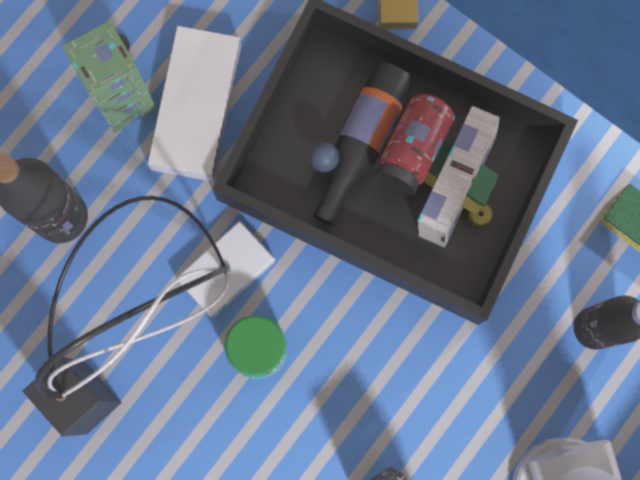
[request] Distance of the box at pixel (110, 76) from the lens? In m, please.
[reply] 1.33
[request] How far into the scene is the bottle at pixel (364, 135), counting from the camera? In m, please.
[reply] 1.45
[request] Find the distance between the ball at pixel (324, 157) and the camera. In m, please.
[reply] 1.42
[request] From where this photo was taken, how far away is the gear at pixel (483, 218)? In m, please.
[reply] 1.47
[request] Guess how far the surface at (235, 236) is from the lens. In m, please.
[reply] 1.45
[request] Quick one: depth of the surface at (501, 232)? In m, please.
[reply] 1.49
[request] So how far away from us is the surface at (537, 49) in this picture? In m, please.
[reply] 2.35
